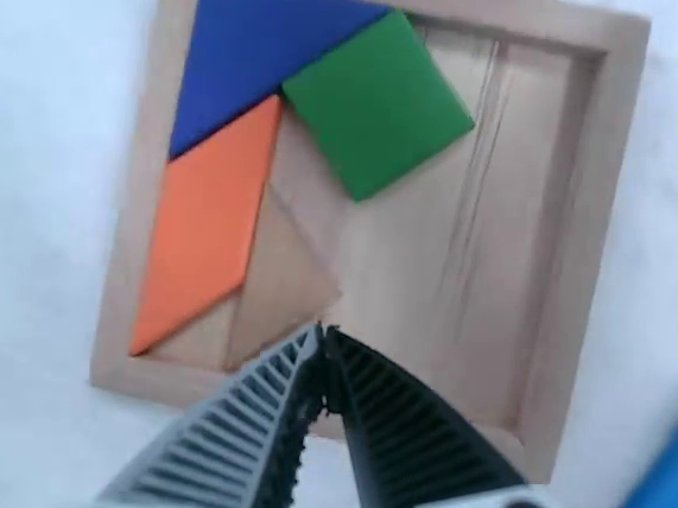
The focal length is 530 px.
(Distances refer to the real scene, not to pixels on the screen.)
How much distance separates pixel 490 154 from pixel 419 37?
0.128 ft

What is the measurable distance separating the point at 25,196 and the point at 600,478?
178mm

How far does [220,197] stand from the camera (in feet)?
0.51

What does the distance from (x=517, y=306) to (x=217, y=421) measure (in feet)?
0.28

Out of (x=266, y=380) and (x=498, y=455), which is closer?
(x=498, y=455)

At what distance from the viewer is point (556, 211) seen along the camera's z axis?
14.5 centimetres

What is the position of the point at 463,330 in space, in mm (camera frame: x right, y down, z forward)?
(34, 21, 146)

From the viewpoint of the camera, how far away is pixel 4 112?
159 mm

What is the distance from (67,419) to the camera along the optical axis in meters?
0.16

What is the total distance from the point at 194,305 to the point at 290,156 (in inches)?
2.00

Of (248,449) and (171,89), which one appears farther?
(171,89)

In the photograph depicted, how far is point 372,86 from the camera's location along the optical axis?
150 millimetres

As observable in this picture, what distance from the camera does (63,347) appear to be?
6.23 inches

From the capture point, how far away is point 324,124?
15.1 cm

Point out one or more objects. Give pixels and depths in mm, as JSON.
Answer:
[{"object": "big blue triangle", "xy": [261, 51], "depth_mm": 153}, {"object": "orange parallelogram", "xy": [207, 218], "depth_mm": 155}, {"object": "green square", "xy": [376, 102], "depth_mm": 149}, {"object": "square wooden tray", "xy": [622, 140], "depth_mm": 144}]

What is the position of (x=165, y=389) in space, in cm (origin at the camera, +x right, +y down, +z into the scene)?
(-4.9, 3.8, 15.4)

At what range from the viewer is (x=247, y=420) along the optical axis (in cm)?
9.6

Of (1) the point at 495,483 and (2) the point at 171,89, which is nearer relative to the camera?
(1) the point at 495,483
